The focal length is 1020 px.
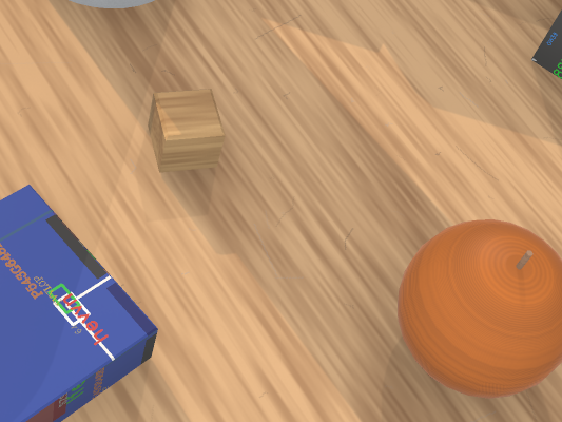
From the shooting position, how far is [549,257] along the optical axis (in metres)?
0.399

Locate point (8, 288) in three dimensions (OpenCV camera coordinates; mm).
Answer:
(-102, 29, 384)

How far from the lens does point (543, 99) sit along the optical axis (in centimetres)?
53.9

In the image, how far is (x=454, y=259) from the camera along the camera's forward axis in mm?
393

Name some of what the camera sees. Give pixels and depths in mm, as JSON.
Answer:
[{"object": "cube", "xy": [186, 130], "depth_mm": 443}, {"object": "box", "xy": [7, 323], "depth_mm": 376}]

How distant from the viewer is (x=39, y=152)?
0.453 meters

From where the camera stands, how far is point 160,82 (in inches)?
19.28

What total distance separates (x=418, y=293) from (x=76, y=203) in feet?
0.504

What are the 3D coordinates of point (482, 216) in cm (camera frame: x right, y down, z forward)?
(9.7, 0.3, 48.6)

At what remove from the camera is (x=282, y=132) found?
0.489 meters

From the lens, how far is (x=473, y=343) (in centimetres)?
38.4

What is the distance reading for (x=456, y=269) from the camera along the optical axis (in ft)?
1.279
